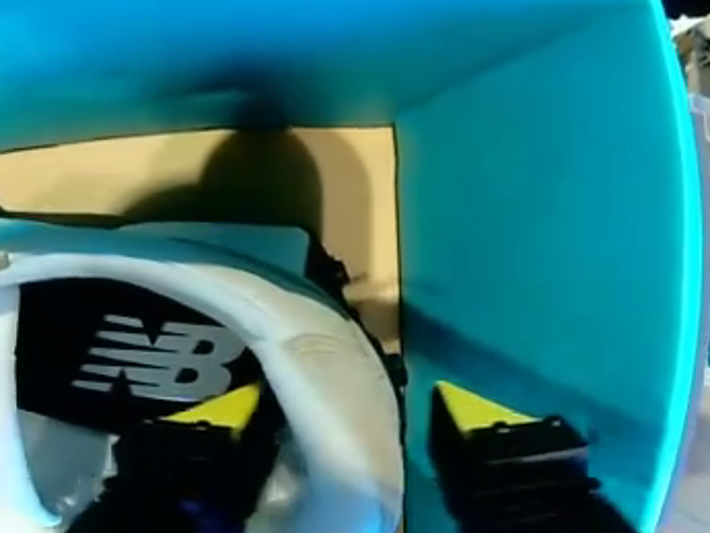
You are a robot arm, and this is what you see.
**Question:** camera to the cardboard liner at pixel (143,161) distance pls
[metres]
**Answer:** 0.154

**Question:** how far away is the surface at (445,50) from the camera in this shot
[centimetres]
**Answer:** 9.5

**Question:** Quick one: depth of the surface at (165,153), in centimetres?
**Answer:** 15.6

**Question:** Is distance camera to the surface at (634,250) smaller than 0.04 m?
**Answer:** No.

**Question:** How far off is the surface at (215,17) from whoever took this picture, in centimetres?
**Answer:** 7.0

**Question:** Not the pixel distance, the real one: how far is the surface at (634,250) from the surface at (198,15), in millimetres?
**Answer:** 96

